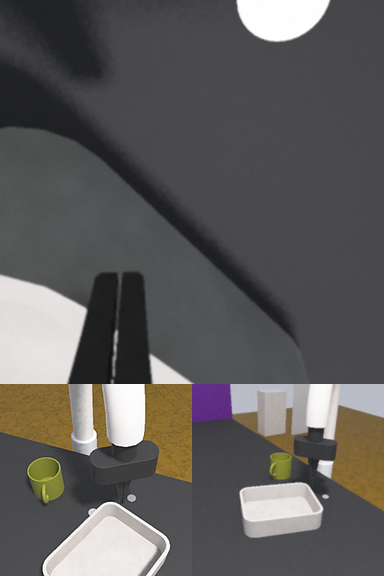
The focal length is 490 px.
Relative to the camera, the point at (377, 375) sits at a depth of twenty-six centimetres.
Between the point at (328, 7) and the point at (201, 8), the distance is four centimetres.
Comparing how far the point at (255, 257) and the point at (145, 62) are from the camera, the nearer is the point at (145, 62).
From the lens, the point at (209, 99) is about fifteen centimetres away.
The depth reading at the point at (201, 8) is thirteen centimetres.
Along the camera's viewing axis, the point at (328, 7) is fourteen centimetres out.
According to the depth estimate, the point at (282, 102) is sixteen centimetres from the camera.
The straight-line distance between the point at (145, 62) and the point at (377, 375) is twenty centimetres.
